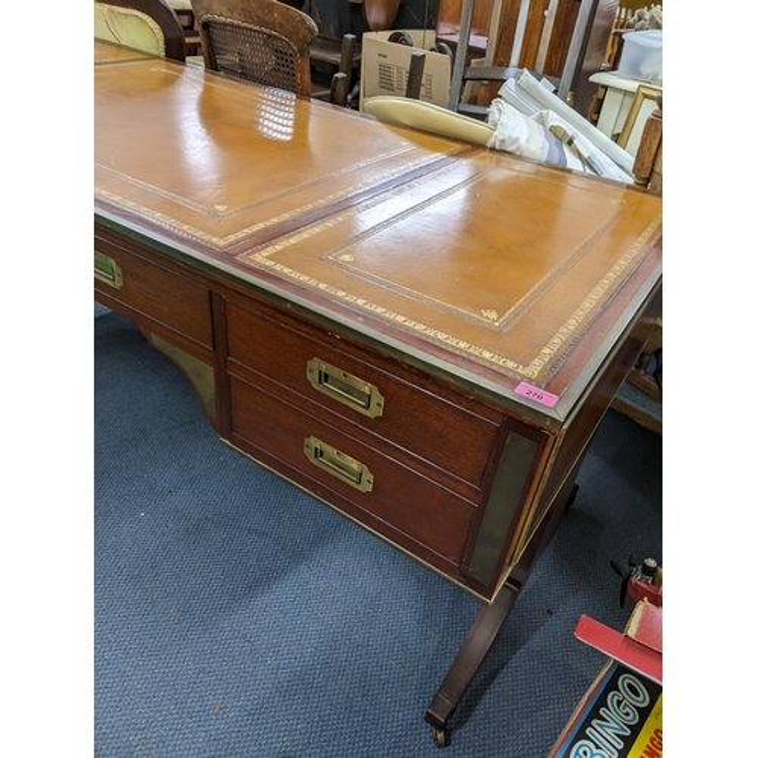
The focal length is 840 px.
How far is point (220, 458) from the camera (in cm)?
222.2
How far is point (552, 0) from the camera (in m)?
2.767
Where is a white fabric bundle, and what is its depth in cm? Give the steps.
Location: (548, 141)
Opposite edges: (487, 115), (632, 178)
Apparent span = √((632 - 487)² + (178 - 115)²) = 158 px
Physical span ≈ 39.0 cm
Distance = focal length × physical span / apparent span = 840 × 39.0 / 158 = 207.3 cm
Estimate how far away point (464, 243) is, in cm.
153.8
